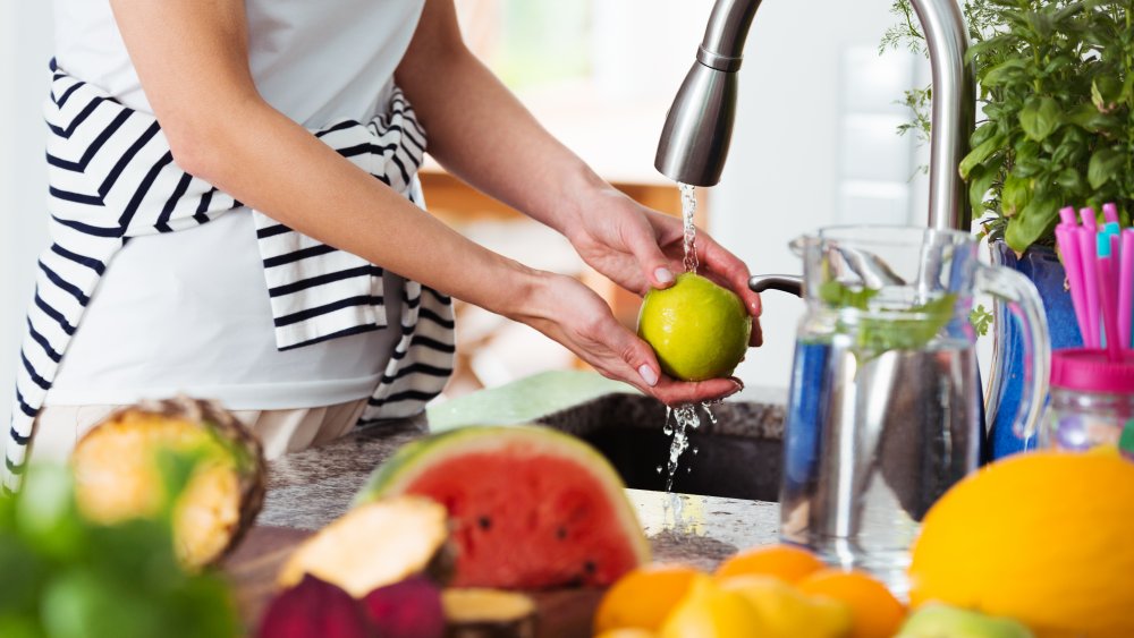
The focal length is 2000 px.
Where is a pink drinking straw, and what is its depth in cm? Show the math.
Pixel: (1089, 283)
Edge pixels: (1084, 215), (1094, 347)
Size in pixels = √((1094 − 1084)² + (347 − 215)²) = 132 px
Real size ≈ 9.6 cm
Depth = focal length × real size ÷ size in pixels = 2000 × 9.6 ÷ 132 = 145.5 cm
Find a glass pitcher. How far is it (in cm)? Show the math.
Pixel: (890, 389)
Edge pixels: (843, 566), (931, 229)
Size in pixels = √((931 − 843)² + (566 − 229)²) = 348 px
Real size ≈ 25.0 cm
Depth = focal length × real size ÷ size in pixels = 2000 × 25.0 ÷ 348 = 143.7 cm
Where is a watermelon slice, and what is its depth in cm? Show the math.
Pixel: (522, 507)
Edge pixels: (386, 461), (649, 550)
Size in pixels = √((649 − 386)² + (550 − 461)²) = 278 px
Real size ≈ 18.0 cm
Depth = focal length × real size ÷ size in pixels = 2000 × 18.0 ÷ 278 = 129.5 cm
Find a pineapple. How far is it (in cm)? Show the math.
Pixel: (140, 476)
Edge pixels: (76, 447), (262, 496)
Size in pixels = √((262 − 76)² + (496 − 447)²) = 192 px
Real size ≈ 12.9 cm
Depth = focal length × real size ÷ size in pixels = 2000 × 12.9 ÷ 192 = 134.4 cm
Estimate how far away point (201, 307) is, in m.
2.16
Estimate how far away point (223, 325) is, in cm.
216.4
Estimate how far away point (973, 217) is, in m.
1.77
